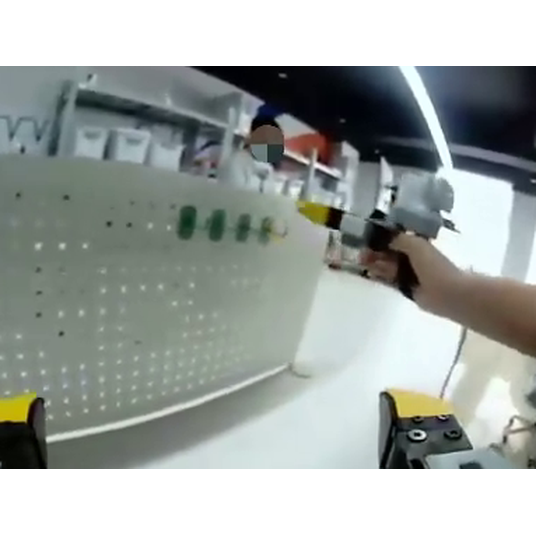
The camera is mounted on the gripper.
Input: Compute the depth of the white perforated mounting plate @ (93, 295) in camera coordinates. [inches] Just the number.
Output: 11.3
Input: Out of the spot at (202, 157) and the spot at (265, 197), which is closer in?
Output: spot at (265, 197)
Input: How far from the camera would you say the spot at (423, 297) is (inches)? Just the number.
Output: 12.2
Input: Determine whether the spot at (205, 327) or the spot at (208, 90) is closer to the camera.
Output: spot at (205, 327)
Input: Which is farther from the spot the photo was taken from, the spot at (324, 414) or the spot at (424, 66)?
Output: spot at (424, 66)
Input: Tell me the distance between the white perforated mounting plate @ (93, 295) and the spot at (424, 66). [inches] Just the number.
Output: 135.7
